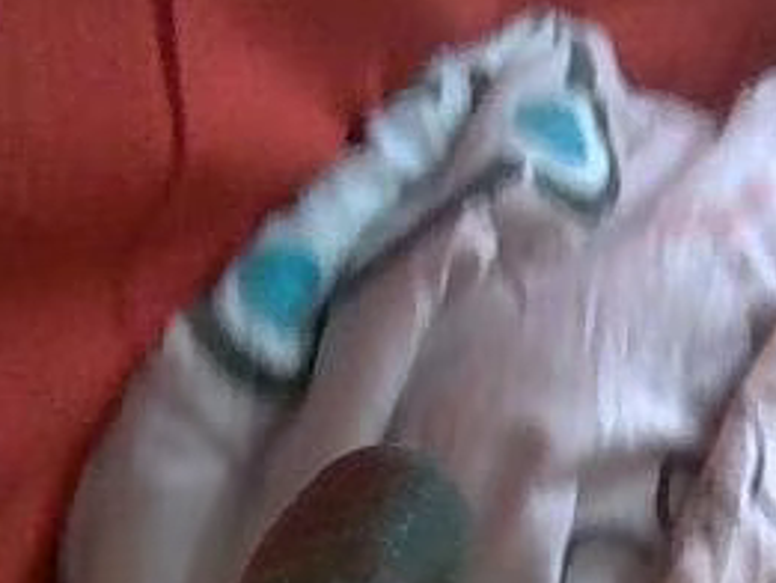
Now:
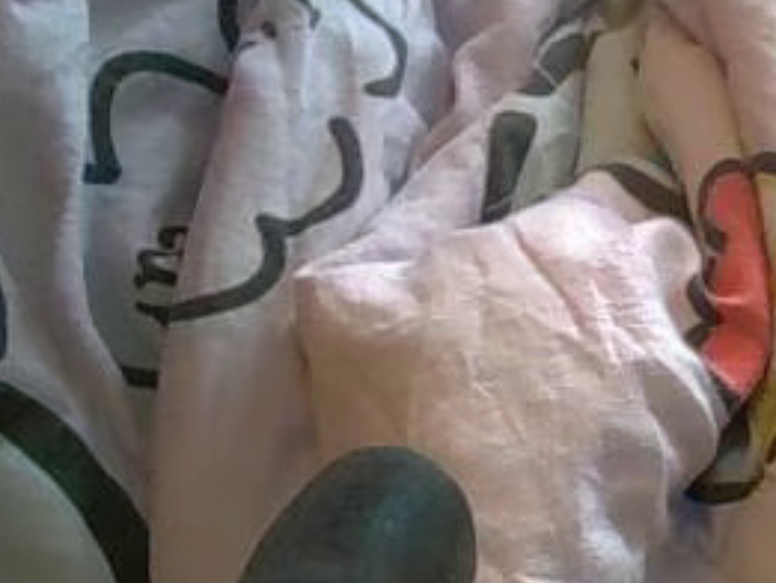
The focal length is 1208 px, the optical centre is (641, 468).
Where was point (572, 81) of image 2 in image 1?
out of view
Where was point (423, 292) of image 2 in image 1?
out of view
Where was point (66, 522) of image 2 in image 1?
out of view
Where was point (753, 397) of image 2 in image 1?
out of view
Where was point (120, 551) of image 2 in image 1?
out of view
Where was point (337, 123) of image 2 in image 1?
out of view
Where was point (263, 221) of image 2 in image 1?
out of view
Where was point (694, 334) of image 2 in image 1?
out of view
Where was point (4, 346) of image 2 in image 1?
out of view
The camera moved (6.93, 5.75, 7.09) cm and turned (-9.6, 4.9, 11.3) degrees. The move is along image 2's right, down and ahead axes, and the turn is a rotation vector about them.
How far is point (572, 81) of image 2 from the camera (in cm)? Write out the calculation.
Same point in image 1: out of view, so can't triangulate
Estimated depth: about 29.0 cm
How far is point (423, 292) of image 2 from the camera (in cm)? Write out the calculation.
Same point in image 1: out of view, so can't triangulate
Estimated depth: about 22.8 cm
